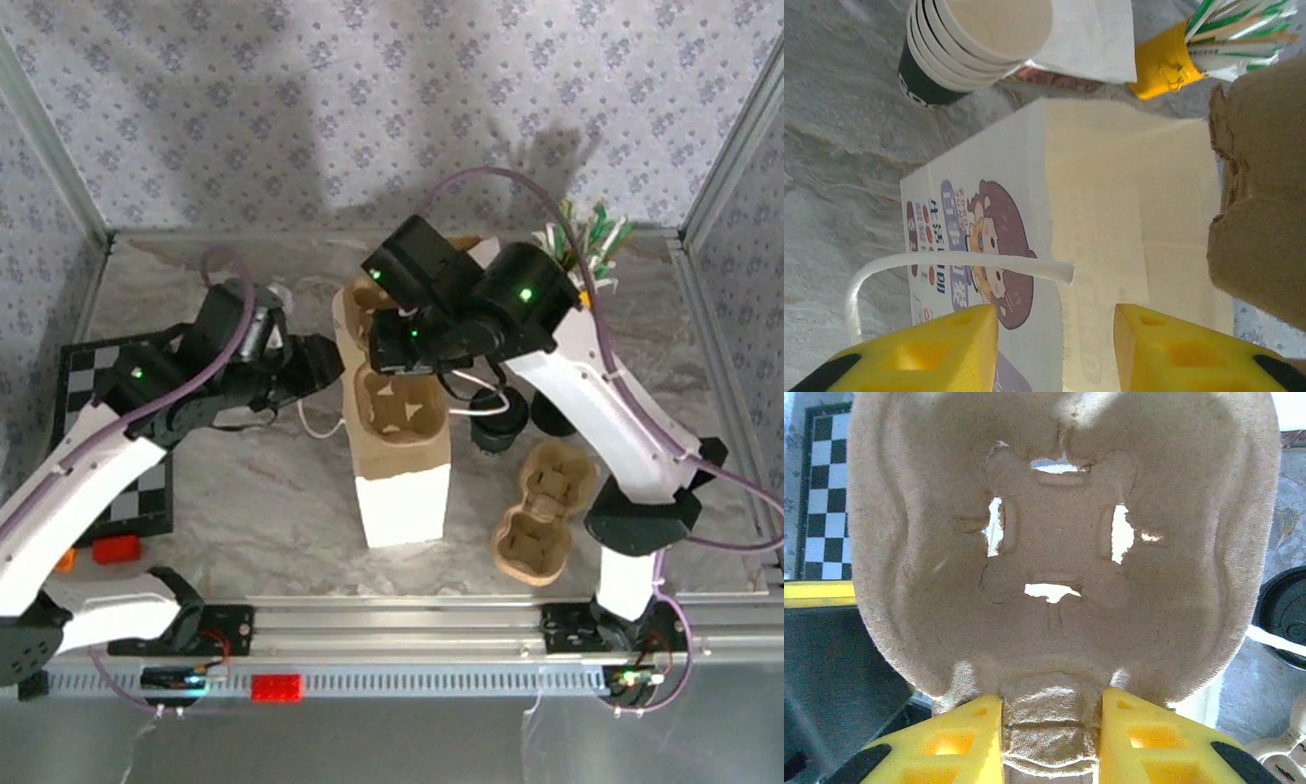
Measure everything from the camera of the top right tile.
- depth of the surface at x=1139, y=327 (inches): 2.9
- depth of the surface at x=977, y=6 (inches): 11.3
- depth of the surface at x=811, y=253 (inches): 11.8
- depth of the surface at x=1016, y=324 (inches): 5.9
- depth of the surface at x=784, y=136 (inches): 11.6
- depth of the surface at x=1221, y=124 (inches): 3.9
